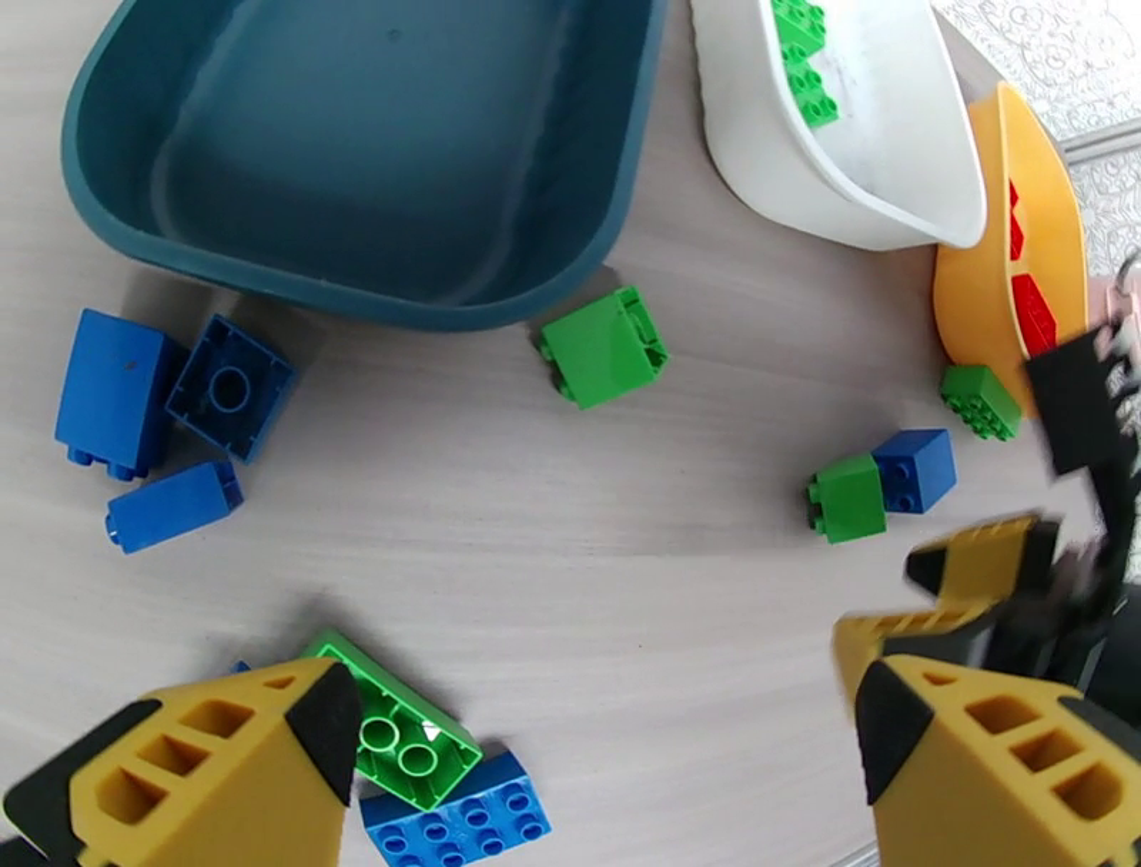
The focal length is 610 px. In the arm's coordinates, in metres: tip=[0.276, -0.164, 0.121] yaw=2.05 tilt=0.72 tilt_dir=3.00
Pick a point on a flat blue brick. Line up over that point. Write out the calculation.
Flat blue brick: at (457, 822)
Spot straight below the gripper: (435, 594)
Offset right in the image ≈ -0.002 m
Offset up in the image ≈ -0.082 m
Image right, in the arm's axes = (cos(yaw), sin(yaw)) = (cos(2.05), sin(2.05)) = (-0.461, 0.887)
Image up, in the arm's axes = (-sin(yaw), cos(yaw)) = (-0.887, -0.461)
Move = offset right · image right + offset up · image up = -0.002 · (-0.461, 0.887) + (-0.082) · (-0.887, -0.461) = (0.074, 0.036) m
New position = tip + move = (0.276, -0.164) + (0.074, 0.036) = (0.350, -0.128) m
Distance to move = √(0.074² + 0.036²) = 0.082 m
Already lined up (within 0.02 m)? 0.082 ≥ 0.02, so no
